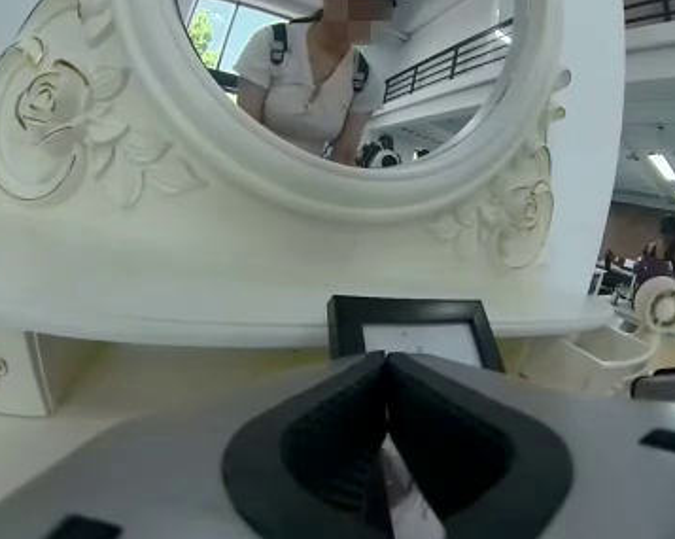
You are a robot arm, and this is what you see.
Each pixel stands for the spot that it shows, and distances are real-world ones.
the spot at pixel (x=439, y=316) → the spot at pixel (x=469, y=176) length = 17.6 cm
the spot at pixel (x=469, y=176) z distance from camera = 27.2 cm
distance from camera to the spot at pixel (x=590, y=123) = 36.3 cm
depth reading for the spot at pixel (x=346, y=399) = 9.0 cm
which farther the spot at pixel (x=267, y=345) vs the spot at pixel (x=439, y=316) = the spot at pixel (x=439, y=316)
